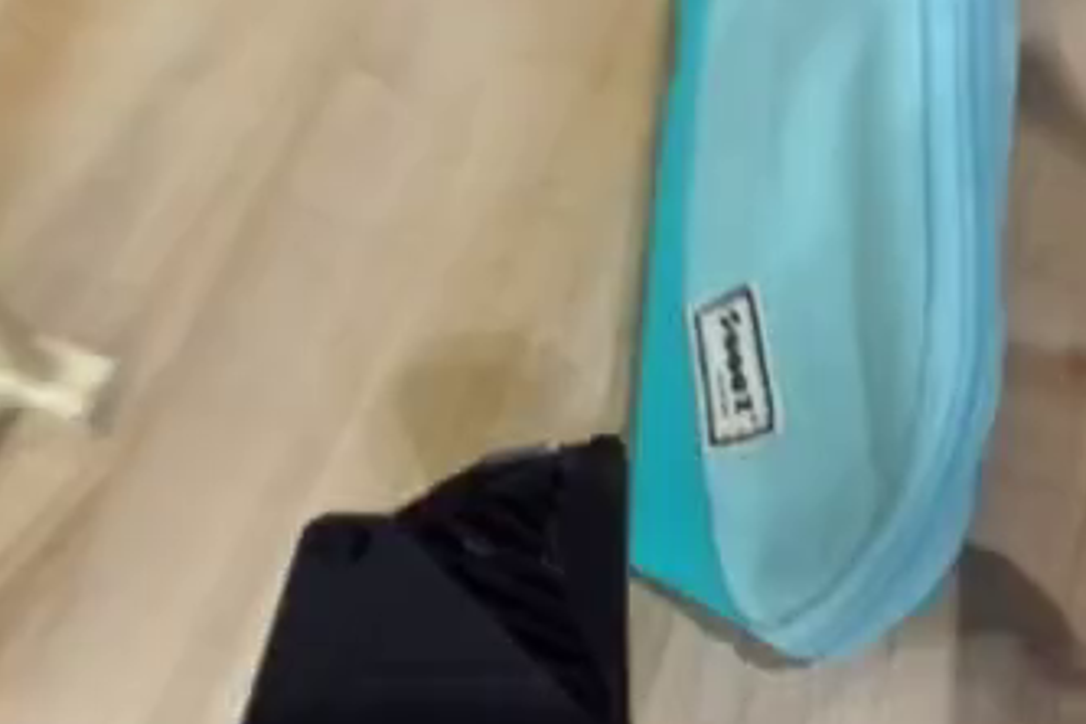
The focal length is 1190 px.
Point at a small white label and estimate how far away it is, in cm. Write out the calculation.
Position in the image: (732, 370)
Edge pixels: (724, 293), (742, 442)
Span in pixels = sqrt((742 - 724)**2 + (442 - 293)**2) = 150 px
Actual span ~ 3.1 cm
Distance = focal length * actual span / span in pixels = 1190 * 3.1 / 150 = 24.6 cm
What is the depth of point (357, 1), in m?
0.339
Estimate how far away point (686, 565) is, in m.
0.243
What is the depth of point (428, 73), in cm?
33.2
